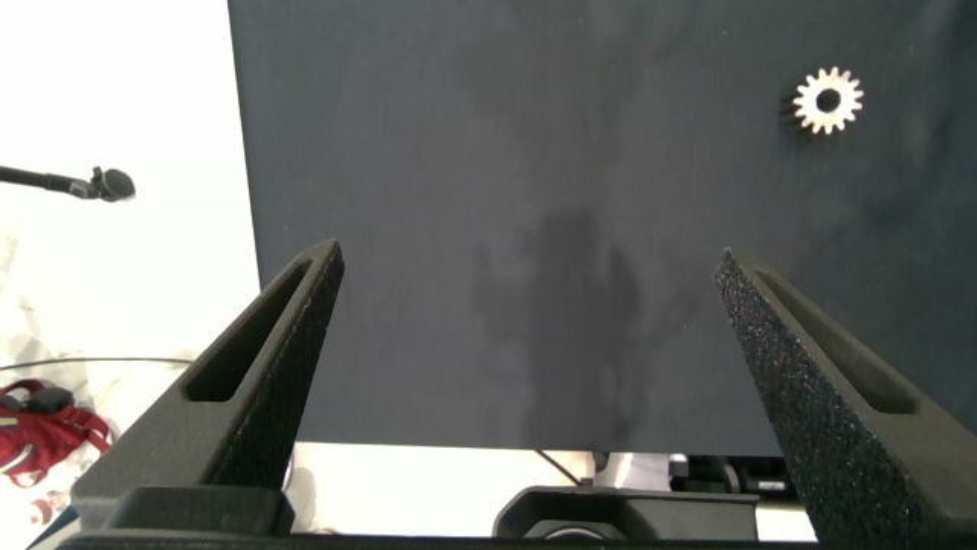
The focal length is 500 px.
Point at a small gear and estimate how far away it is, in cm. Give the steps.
Pixel: (826, 101)
Opposite edges: (816, 78), (843, 128)
Span in the image = sqrt((843 - 816)^2 + (128 - 78)^2) = 57 px
Actual span ≈ 3.8 cm
Depth = focal length * actual span / span in the image = 500 * 3.8 / 57 = 33.3 cm
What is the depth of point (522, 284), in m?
0.403
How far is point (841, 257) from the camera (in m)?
0.365
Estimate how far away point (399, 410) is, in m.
0.432
